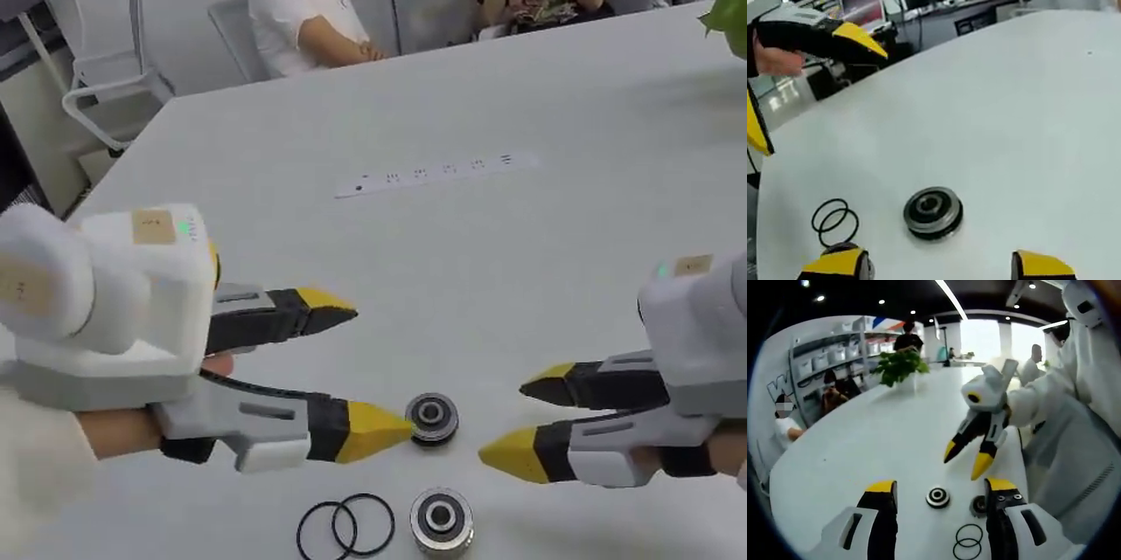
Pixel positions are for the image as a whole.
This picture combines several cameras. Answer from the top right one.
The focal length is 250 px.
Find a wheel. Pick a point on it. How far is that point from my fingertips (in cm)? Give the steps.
Where the fingertips would meet: pixel (943, 245), depth ≈ 12.5 cm
Wheel: pixel (934, 211), depth ≈ 16.6 cm
Ahead = object depth - fingertip depth = 16.6 - 12.5 = 4.1 cm
Right of the fingertips ≈ -0.6 cm
Down from the fingertips ≈ -0.7 cm
Straight-line distance = √(ahead² + right² + down²) = √(4.1² + (-0.6)² + (-0.7)²) = 4.2 cm
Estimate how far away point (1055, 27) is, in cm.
61.9
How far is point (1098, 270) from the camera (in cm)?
10.8
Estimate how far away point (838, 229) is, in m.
0.200
